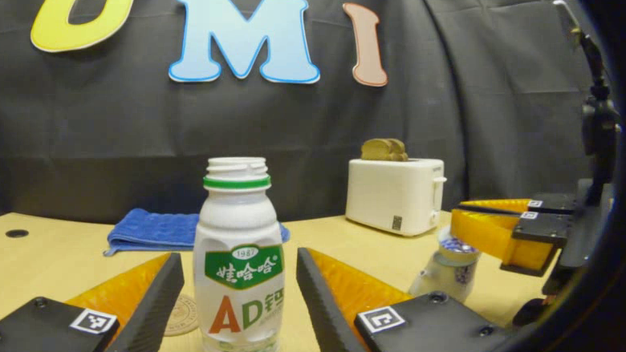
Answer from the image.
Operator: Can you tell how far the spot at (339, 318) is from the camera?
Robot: approximately 8.7 cm
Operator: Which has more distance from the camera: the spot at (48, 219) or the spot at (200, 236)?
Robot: the spot at (48, 219)
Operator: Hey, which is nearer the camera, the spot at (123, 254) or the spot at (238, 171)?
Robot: the spot at (238, 171)
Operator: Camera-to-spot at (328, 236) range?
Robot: approximately 53.1 cm
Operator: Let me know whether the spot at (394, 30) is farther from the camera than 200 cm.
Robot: no
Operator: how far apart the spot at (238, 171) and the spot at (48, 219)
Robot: approximately 65.5 cm
